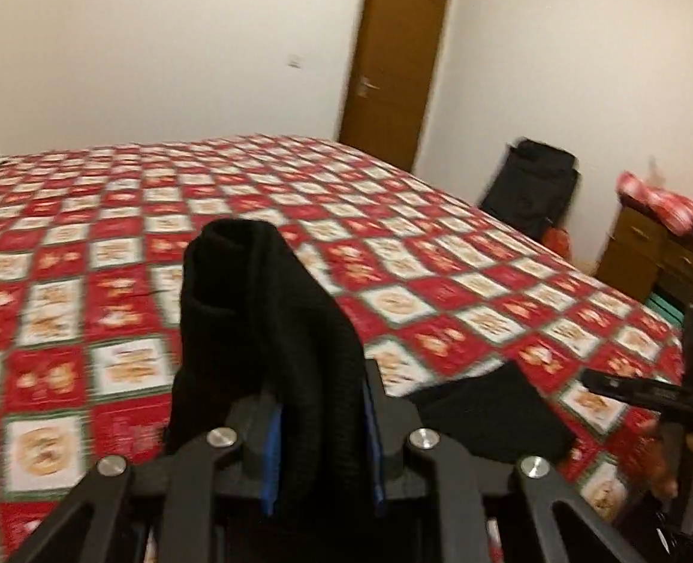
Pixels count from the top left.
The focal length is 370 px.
The depth of the spot at pixel (122, 106) is 168 cm.
The distance between the lens and the spot at pixel (370, 163) is 126 cm.
Given the spot at pixel (487, 279) and the spot at pixel (246, 26), the farther one from the lens is the spot at pixel (246, 26).
